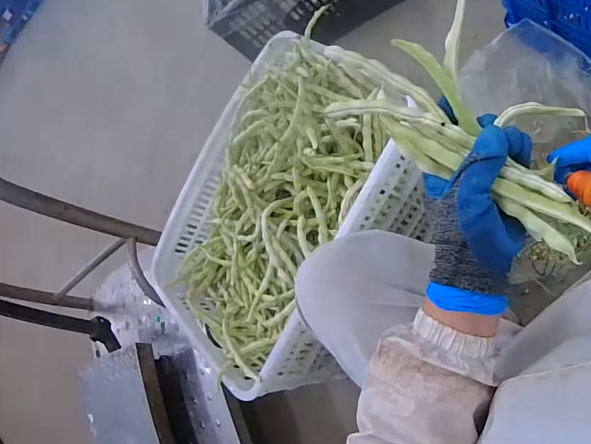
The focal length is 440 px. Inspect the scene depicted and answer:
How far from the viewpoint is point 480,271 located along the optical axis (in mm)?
301

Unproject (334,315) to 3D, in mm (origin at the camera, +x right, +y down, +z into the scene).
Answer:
(40, 104, 490)

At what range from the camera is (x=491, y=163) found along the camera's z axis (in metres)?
0.29

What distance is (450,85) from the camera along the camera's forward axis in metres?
0.33

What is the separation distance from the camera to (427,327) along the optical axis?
12.81 inches

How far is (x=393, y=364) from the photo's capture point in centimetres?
33.1

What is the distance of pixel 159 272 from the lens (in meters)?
1.00

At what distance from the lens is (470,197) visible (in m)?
0.29

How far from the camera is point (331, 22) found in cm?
121.6

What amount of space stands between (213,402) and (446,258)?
0.89 meters

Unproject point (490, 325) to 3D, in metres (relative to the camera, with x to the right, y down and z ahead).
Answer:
(0.149, 0.086, 0.317)

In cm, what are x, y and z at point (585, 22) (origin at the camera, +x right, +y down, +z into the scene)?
(48.5, -35.4, 58.2)

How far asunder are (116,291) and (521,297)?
1.23m

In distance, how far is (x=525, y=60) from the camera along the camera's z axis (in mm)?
664

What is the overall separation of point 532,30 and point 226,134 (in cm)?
66.9
